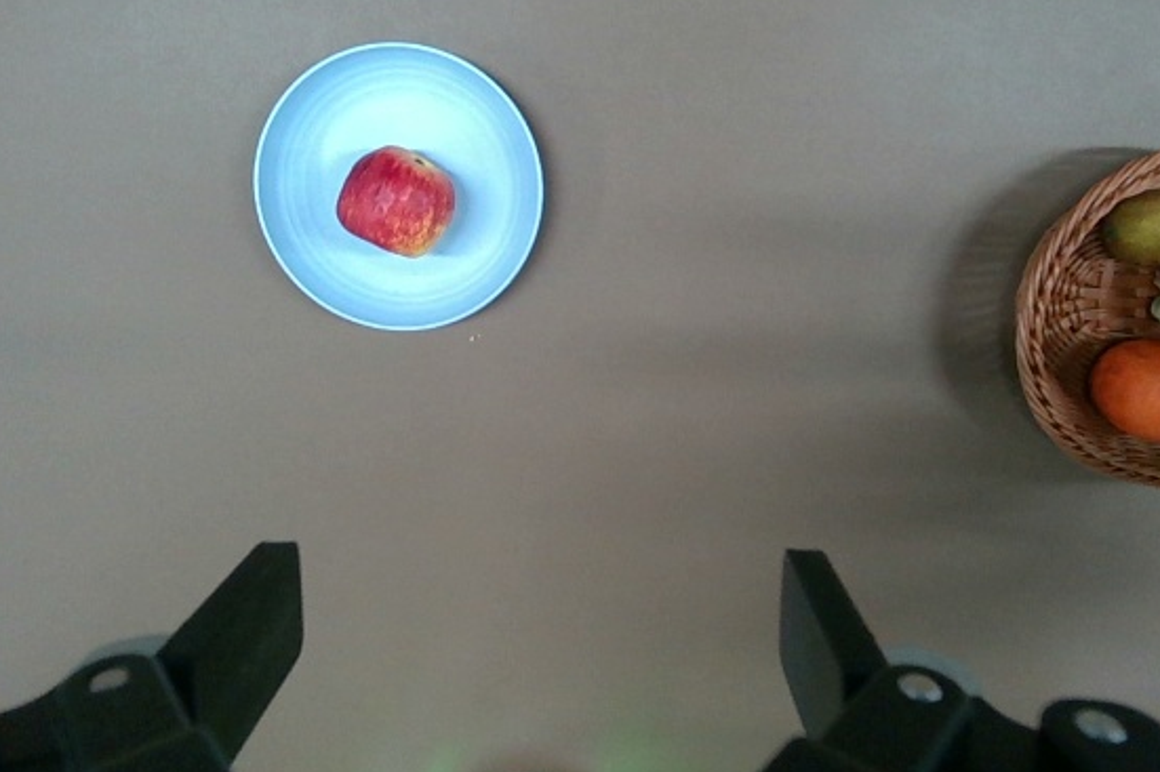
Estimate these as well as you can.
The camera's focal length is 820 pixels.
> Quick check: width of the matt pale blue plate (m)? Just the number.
0.201
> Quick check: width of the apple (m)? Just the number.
0.070
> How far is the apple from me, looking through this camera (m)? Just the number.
0.516
